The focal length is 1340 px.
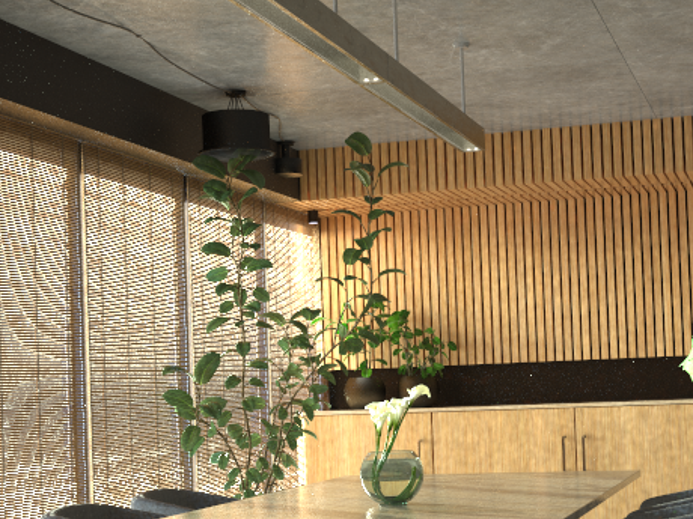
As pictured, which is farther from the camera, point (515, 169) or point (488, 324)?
point (488, 324)

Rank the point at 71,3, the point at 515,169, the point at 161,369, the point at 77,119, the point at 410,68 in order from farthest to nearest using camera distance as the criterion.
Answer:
the point at 515,169 > the point at 161,369 > the point at 410,68 > the point at 77,119 > the point at 71,3

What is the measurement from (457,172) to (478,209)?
118cm

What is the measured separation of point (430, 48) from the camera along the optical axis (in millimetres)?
8120

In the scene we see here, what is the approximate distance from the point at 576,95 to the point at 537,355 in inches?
120

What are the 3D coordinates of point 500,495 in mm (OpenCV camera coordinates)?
(737, 1128, 6291)

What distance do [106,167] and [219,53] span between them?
1192 mm

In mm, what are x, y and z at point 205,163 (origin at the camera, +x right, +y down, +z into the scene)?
(-923, -630, 8938)

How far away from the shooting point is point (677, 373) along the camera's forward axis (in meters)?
11.5

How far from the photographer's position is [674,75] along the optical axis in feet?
29.5

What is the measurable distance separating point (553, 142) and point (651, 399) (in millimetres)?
2488

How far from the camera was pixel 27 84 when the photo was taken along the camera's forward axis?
7.49 metres

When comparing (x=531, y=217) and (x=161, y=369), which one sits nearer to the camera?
(x=161, y=369)

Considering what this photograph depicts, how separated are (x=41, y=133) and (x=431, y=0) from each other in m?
2.52

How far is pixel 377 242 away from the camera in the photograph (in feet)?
40.5

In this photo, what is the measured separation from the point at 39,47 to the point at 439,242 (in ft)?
17.2

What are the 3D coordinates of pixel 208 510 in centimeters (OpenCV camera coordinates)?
(-63, 116, 615)

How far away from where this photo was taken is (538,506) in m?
5.68

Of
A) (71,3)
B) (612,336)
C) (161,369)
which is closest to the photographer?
(71,3)

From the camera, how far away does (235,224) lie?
9808mm

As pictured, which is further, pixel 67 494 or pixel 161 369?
pixel 161 369

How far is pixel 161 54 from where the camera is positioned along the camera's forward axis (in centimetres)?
801

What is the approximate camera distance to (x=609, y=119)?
10438 millimetres
